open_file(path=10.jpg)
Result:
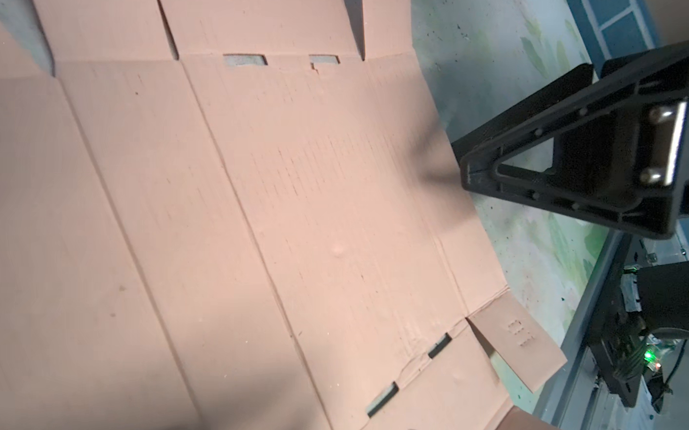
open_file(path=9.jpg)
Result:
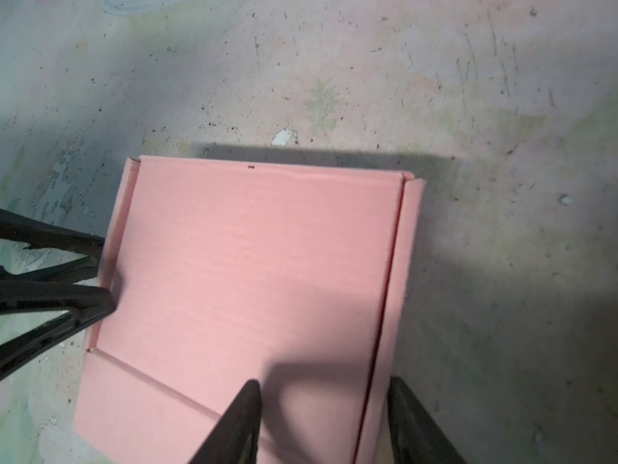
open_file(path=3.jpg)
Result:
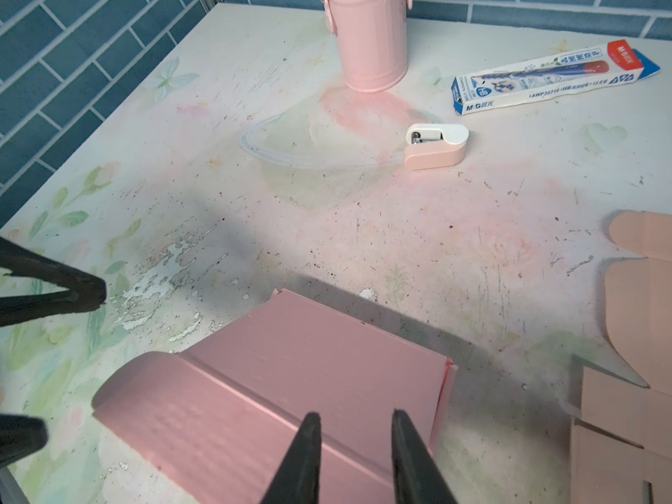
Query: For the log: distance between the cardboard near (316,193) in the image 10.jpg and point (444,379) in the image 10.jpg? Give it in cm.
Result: Estimated: 10.8 centimeters.
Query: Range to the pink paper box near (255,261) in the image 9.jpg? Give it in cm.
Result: 11.0 centimeters.
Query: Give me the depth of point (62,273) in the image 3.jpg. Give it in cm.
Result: 16.3 centimeters from the camera.
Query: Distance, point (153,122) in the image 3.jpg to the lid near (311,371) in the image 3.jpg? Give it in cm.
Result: I get 51.5 centimeters.
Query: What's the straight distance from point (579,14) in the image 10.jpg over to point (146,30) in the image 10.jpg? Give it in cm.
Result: approx 63.2 centimeters
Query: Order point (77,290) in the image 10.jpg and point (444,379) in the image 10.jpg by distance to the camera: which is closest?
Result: Point (77,290) in the image 10.jpg is closer to the camera.
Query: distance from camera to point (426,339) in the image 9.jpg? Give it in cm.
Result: It's about 11.6 centimeters away.
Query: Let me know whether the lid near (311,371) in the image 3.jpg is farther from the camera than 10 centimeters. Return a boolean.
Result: True
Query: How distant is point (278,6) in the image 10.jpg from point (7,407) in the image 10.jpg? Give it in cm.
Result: Approximately 17.3 centimeters.
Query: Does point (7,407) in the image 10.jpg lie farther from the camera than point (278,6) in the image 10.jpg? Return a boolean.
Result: False
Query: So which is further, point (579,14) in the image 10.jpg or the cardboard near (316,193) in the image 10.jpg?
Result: Point (579,14) in the image 10.jpg is deeper.
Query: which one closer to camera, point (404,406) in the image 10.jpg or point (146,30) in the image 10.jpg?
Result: It's point (146,30) in the image 10.jpg.
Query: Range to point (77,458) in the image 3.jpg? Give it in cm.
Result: Maybe 28.0 centimeters.
